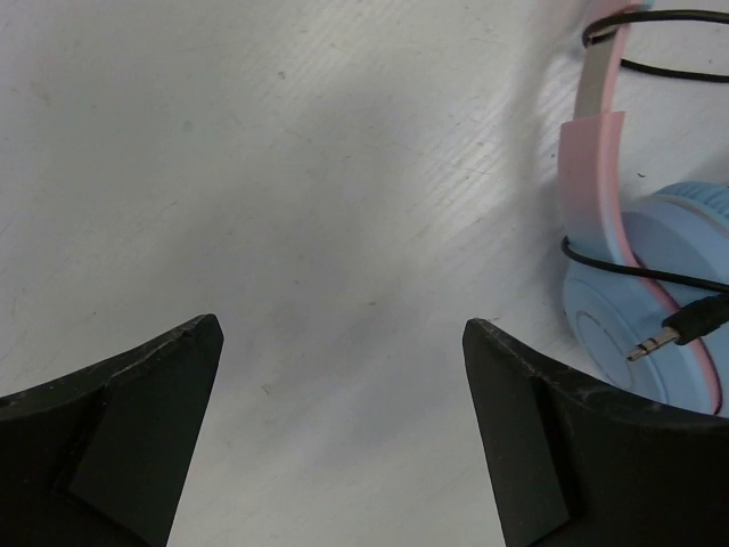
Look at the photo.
How far apart, point to point, are the spot at pixel 156,169 and the spot at pixel 460,452? Use cm.
The estimated distance from the spot at pixel 460,452 to the spot at pixel 156,169 is 19.7 cm.
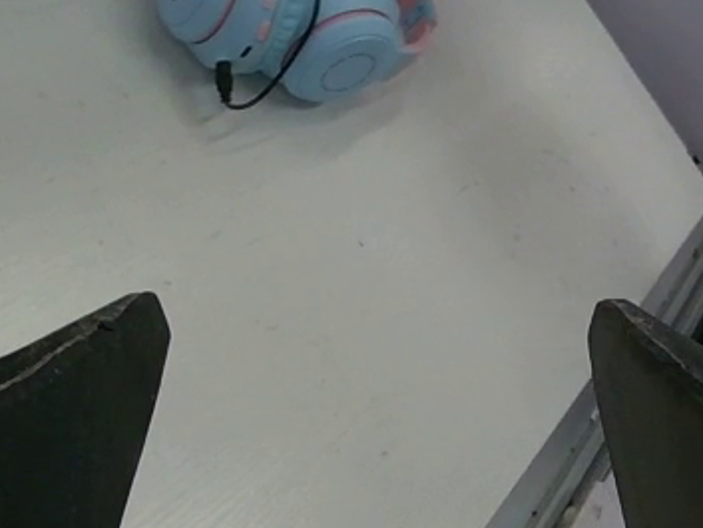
How far apart, point to point, are the spot at pixel 385,60 and the spot at pixel 0,399? Use cm.
The estimated distance from the spot at pixel 0,399 to the spot at pixel 385,60 is 38.0 cm.
